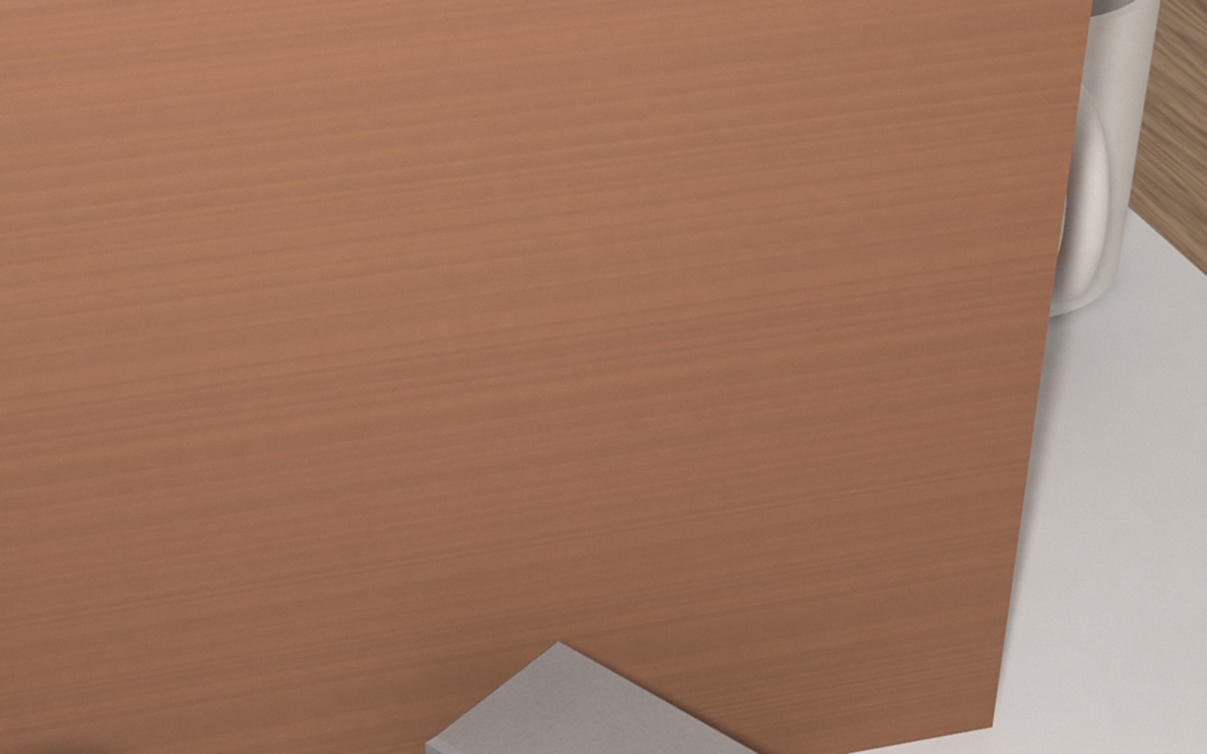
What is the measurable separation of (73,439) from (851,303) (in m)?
0.134

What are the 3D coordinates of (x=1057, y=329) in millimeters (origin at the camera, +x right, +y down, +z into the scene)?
(118, -12, 582)

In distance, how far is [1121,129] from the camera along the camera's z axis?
563 mm

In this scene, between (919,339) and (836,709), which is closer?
(919,339)

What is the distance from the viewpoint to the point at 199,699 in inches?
15.83

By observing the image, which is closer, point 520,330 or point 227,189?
point 227,189

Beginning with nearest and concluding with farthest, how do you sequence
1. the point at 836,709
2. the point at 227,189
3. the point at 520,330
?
the point at 227,189 < the point at 520,330 < the point at 836,709

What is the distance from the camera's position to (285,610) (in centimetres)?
39.6

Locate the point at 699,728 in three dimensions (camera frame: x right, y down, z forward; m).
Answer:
(0.016, 0.060, 0.384)

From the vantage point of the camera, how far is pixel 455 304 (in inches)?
14.53

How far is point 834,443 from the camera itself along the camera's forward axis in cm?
40.6

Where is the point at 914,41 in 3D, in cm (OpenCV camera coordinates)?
(5.0, -5.4, 36.3)

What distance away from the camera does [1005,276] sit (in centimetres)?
39.5

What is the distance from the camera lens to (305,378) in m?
0.370

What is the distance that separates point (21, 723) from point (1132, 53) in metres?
0.314

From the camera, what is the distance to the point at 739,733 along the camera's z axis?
442mm

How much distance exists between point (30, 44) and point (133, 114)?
0.019 m

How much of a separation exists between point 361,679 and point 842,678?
0.096m

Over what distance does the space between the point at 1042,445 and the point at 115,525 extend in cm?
24.9

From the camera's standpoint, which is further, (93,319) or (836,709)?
(836,709)

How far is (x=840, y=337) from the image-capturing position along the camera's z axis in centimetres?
39.3

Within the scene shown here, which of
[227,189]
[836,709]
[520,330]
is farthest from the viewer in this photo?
[836,709]

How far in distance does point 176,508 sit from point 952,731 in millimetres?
171
